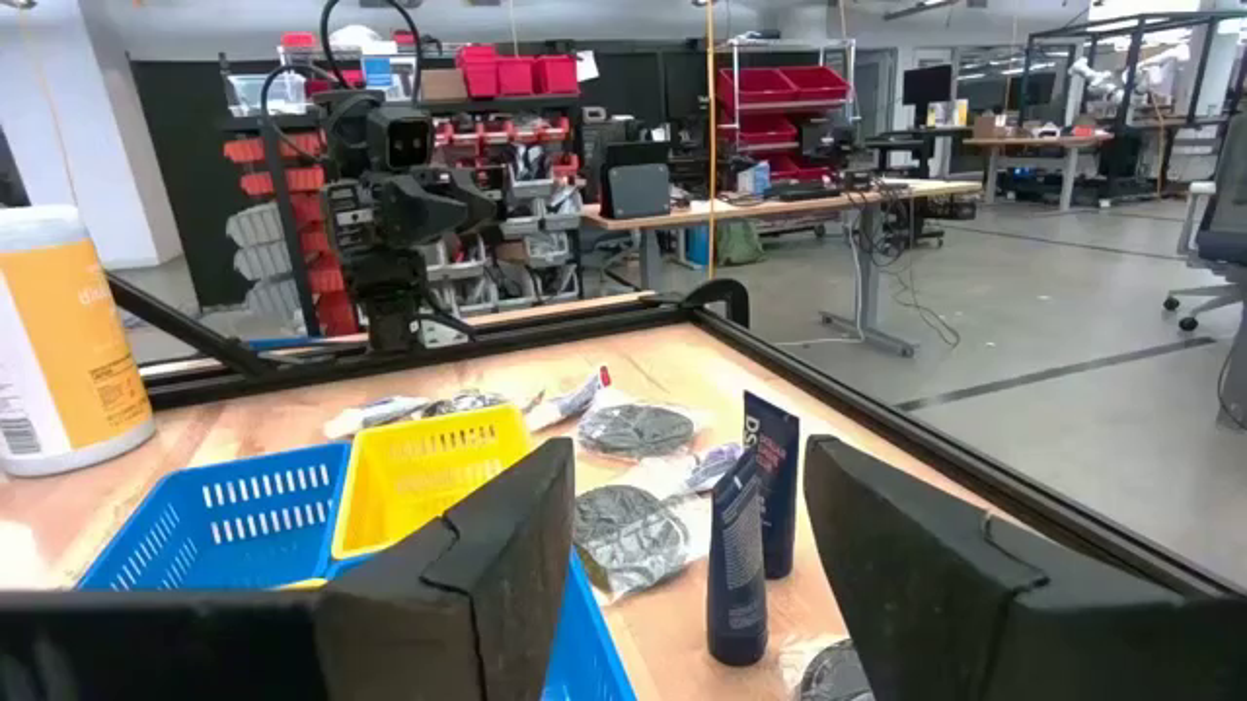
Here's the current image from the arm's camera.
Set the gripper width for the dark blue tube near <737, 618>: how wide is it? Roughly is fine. 24 millimetres
